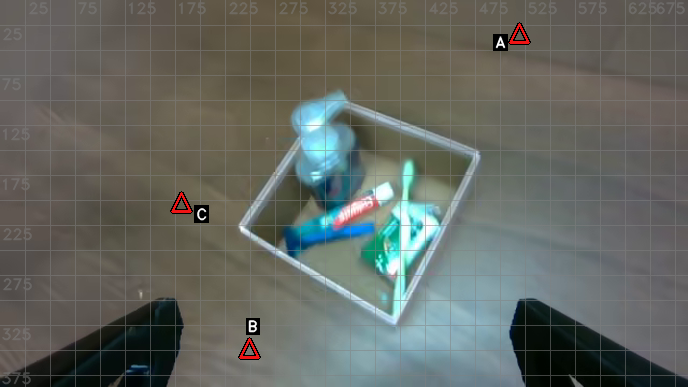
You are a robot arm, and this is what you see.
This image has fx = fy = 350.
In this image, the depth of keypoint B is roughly 41.7 cm.
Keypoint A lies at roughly 53.2 cm from the camera.
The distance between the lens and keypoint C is 52.6 cm.
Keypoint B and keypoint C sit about 24.2 cm from each other.
